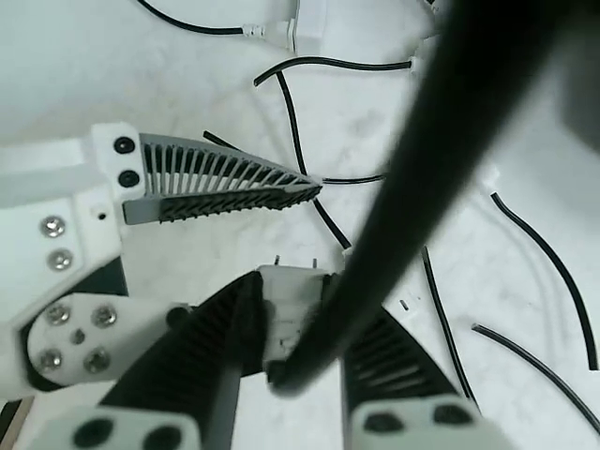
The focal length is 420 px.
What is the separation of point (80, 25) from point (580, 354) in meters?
0.400

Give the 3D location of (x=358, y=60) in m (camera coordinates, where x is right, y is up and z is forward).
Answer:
(0.046, 0.113, 0.305)

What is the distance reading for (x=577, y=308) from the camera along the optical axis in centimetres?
28.1

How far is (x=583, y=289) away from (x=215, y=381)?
28.6 centimetres

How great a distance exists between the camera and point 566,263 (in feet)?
0.933

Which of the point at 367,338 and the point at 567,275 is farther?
the point at 567,275

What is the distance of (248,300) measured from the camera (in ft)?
0.371

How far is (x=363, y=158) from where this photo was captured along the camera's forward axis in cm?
29.1

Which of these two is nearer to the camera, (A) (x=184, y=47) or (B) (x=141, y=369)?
(B) (x=141, y=369)

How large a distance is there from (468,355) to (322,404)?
0.316 feet

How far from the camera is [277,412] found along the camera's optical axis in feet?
0.861

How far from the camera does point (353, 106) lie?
29.7 cm

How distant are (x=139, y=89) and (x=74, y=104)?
43 mm

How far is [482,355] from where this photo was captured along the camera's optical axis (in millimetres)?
269

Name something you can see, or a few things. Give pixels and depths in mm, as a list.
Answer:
- white two-prong plug (291, 286): 123 mm

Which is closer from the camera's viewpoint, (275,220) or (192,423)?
(192,423)

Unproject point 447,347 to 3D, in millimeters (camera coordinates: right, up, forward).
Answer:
(97, -82, 273)

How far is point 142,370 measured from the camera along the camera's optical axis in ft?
0.282
